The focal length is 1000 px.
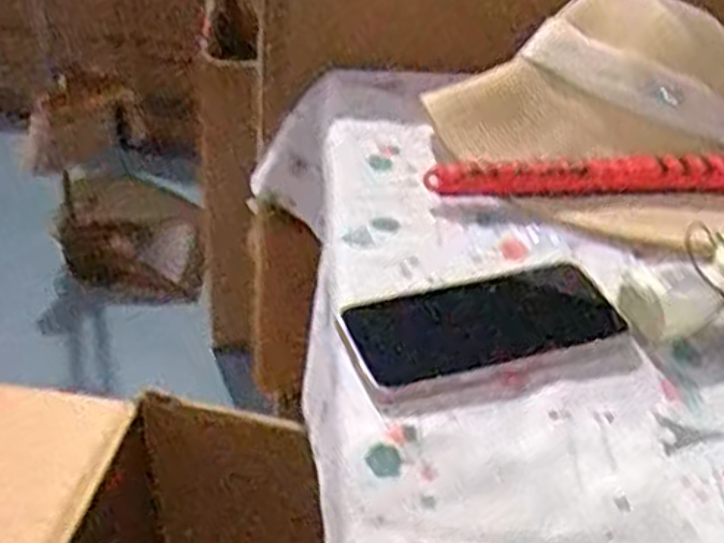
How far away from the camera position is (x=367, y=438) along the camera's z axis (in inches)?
19.95

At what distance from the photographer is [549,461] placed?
0.50 meters

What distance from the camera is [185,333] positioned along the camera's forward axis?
1748 mm

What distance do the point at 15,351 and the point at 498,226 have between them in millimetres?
1373

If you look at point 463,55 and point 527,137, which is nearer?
point 527,137

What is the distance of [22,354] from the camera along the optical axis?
1.81 meters

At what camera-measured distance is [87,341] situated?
1.77 m

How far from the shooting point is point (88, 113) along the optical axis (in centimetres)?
184.3

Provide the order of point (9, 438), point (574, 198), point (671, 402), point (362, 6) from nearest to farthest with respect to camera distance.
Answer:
point (671, 402) < point (574, 198) < point (362, 6) < point (9, 438)

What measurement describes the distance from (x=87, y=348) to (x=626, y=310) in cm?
137.2

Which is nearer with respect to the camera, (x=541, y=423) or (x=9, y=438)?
(x=541, y=423)

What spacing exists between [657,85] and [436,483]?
37.3 centimetres

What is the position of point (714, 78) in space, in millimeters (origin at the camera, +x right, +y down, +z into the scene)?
(268, -147, 766)

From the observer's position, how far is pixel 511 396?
533 millimetres

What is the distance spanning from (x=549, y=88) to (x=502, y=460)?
31.4cm

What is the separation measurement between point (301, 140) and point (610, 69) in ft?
0.87

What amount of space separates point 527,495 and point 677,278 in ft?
0.58

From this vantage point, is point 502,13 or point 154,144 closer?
point 502,13

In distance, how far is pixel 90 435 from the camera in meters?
0.89

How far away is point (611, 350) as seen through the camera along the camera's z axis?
0.56m

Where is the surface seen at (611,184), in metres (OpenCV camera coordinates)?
(0.168, -0.059, 0.678)

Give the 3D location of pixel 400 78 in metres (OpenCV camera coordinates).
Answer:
(0.032, -0.161, 0.835)

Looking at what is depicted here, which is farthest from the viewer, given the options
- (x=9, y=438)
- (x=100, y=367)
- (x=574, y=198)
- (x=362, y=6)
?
(x=100, y=367)
